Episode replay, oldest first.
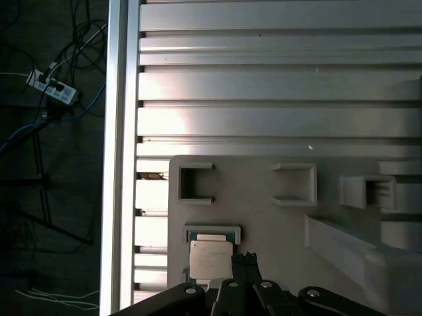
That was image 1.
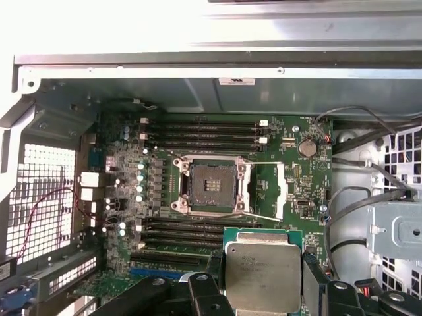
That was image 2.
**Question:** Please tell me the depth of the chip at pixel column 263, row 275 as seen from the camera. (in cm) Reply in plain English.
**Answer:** Along the camera's viewing axis, the chip at pixel column 263, row 275 is 15.0 centimeters out.

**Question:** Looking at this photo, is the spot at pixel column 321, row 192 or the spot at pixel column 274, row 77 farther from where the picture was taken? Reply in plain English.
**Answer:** Comparing the spot at pixel column 321, row 192 with the spot at pixel column 274, row 77, the object at greater depth is the spot at pixel column 321, row 192.

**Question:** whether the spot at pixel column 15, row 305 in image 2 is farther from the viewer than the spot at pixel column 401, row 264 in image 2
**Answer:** no

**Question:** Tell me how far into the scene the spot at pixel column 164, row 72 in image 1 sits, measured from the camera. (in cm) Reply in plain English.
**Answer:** From the lens, the spot at pixel column 164, row 72 in image 1 is about 29.1 centimeters away.

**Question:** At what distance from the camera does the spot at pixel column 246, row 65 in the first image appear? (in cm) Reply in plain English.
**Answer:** In camera coordinates, the spot at pixel column 246, row 65 in the first image has a depth of 28.4 centimeters.

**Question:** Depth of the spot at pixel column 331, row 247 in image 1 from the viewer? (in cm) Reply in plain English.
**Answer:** The distance between the lens and the spot at pixel column 331, row 247 in image 1 is 20.5 centimeters.

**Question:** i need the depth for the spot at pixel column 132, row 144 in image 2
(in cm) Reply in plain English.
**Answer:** The spot at pixel column 132, row 144 in image 2 sits 34.5 centimeters from the camera.

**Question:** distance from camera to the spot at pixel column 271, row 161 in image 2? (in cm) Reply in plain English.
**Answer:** The z-distance from the camera to the spot at pixel column 271, row 161 in image 2 is 32.3 centimeters.

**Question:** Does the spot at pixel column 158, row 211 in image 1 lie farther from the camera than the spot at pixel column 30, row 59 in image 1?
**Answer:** no

